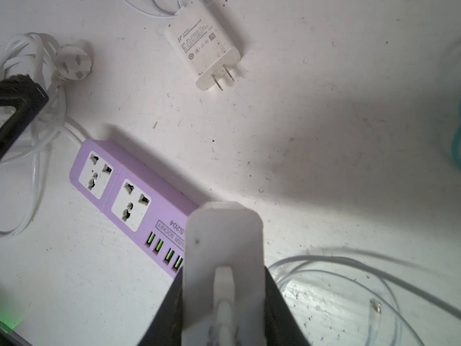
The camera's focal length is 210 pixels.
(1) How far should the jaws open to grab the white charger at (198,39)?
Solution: Something like 4.3 cm.
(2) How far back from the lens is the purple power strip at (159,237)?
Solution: I'd estimate 18.0 cm.
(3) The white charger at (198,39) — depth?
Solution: Depth: 18.1 cm.
